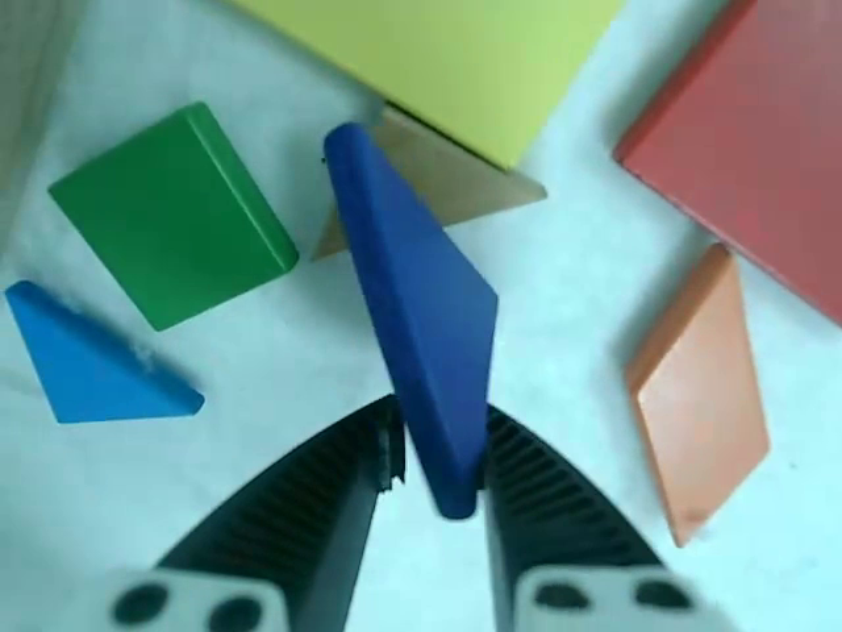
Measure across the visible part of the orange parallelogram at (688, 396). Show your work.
Real size ≈ 2.6 cm
Edges: (633, 406), (757, 384)
Size in the image = sqrt((757 - 633)^2 + (406 - 384)^2) = 126 px
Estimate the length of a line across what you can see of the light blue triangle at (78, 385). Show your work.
Real size ≈ 2.5 cm
Edges: (57, 417), (115, 331)
Size in the image = sqrt((115 - 57)^2 + (417 - 331)^2) = 104 px
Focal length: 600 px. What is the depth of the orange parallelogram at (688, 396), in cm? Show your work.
Distance = focal length * real size / size in the image = 600 * 2.6 / 126 = 12.4 cm
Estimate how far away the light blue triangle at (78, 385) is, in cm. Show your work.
Distance = focal length * real size / size in the image = 600 * 2.5 / 104 = 14.4 cm
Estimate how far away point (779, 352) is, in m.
0.133
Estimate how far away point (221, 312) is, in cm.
13.6
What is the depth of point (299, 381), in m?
0.143
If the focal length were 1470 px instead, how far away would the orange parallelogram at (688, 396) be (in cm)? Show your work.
Distance = focal length * real size / size in the image = 1470 * 2.6 / 126 = 30.3 cm
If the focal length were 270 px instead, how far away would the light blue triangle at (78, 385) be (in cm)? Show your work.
Distance = focal length * real size / size in the image = 270 * 2.5 / 104 = 6.5 cm
